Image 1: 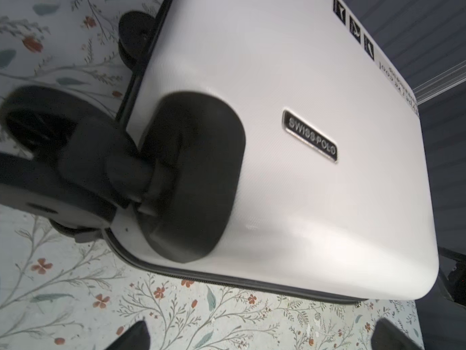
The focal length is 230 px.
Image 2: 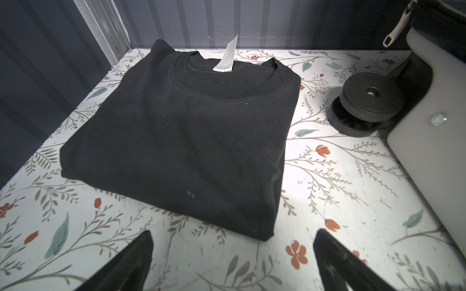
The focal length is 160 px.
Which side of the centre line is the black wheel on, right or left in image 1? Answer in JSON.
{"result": "left"}
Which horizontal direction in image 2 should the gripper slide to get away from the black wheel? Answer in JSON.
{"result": "left"}
